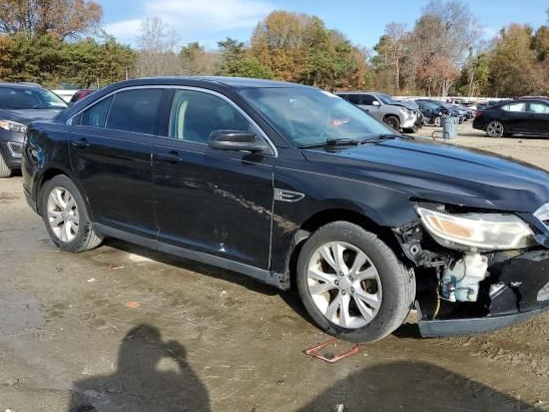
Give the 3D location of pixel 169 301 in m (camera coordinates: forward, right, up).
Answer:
(4.23, -0.82, -0.74)

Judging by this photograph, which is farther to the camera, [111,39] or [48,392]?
[111,39]

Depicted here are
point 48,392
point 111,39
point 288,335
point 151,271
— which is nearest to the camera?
point 48,392

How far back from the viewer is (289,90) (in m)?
4.54

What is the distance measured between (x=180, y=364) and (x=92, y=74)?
4347cm

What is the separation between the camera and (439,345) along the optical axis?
3499 mm

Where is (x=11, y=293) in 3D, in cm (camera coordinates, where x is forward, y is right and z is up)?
(440, -212, -70)

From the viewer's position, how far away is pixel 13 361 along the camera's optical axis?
10.9 feet

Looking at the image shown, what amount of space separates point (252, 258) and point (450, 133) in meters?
15.0

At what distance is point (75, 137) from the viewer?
16.6 ft

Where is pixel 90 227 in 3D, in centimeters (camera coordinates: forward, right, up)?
(512, -174, -20)

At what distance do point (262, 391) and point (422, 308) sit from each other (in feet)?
3.63

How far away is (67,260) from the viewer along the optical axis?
5.23 meters

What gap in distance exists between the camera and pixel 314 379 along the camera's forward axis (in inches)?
121

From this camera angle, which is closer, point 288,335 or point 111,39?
point 288,335

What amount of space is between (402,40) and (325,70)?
23743mm

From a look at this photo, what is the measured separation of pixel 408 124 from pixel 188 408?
19.4 m

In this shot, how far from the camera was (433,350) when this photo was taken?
3.43 m

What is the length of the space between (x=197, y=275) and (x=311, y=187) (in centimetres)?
176

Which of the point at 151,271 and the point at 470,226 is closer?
the point at 470,226

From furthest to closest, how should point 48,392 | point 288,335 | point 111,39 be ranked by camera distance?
point 111,39, point 288,335, point 48,392

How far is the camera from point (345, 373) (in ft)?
10.3

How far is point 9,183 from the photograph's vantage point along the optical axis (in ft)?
30.2
